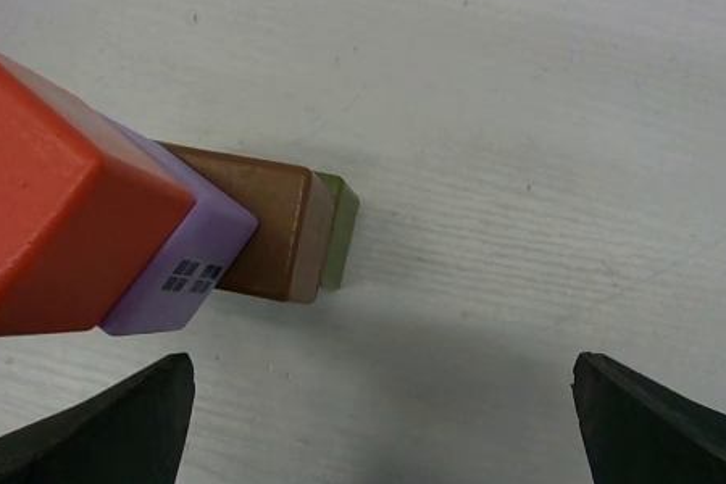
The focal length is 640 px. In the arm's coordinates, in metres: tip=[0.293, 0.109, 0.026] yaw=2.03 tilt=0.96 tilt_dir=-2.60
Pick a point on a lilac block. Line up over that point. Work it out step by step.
Lilac block: at (191, 262)
Where the gripper would land: (403, 350)
Gap right in the picture: about -0.031 m
Gap up in the picture: about 0.019 m
Picture right, in the arm's axes = (cos(yaw), sin(yaw)) = (cos(2.03), sin(2.03)) = (-0.443, 0.896)
Picture up, in the arm's axes = (-sin(yaw), cos(yaw)) = (-0.896, -0.443)
Move = gap right * picture right + gap up * picture up = -0.031 * (-0.443, 0.896) + 0.019 * (-0.896, -0.443) = (-0.003, -0.036) m
Goal = tip + move = (0.293, 0.109) + (-0.003, -0.036) = (0.290, 0.073) m
Length of the move = sqrt((-0.003)^2 + (-0.036)^2) = 0.036 m
Lined up before the move (within 0.02 m)? 0.036 >= 0.02, so no
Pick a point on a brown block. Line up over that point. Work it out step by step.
Brown block: at (279, 262)
Where the gripper would land: (403, 350)
Gap right in the picture: about -0.020 m
Gap up in the picture: about 0.020 m
Picture right, in the arm's axes = (cos(yaw), sin(yaw)) = (cos(2.03), sin(2.03)) = (-0.443, 0.896)
Picture up, in the arm's axes = (-sin(yaw), cos(yaw)) = (-0.896, -0.443)
Move = gap right * picture right + gap up * picture up = -0.020 * (-0.443, 0.896) + 0.020 * (-0.896, -0.443) = (-0.009, -0.027) m
Goal = tip + move = (0.293, 0.109) + (-0.009, -0.027) = (0.284, 0.082) m
Length of the move = sqrt((-0.009)^2 + (-0.027)^2) = 0.028 m
Lined up before the move (within 0.02 m)? 0.028 >= 0.02, so no
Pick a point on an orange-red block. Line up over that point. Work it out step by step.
Orange-red block: at (15, 212)
Where the gripper would land: (403, 350)
Gap right in the picture: about -0.036 m
Gap up in the picture: about 0.020 m
Picture right, in the arm's axes = (cos(yaw), sin(yaw)) = (cos(2.03), sin(2.03)) = (-0.443, 0.896)
Picture up, in the arm's axes = (-sin(yaw), cos(yaw)) = (-0.896, -0.443)
Move = gap right * picture right + gap up * picture up = -0.036 * (-0.443, 0.896) + 0.020 * (-0.896, -0.443) = (-0.002, -0.041) m
Goal = tip + move = (0.293, 0.109) + (-0.002, -0.041) = (0.291, 0.068) m
Length of the move = sqrt((-0.002)^2 + (-0.041)^2) = 0.041 m
Lined up before the move (within 0.02 m)? 0.041 >= 0.02, so no
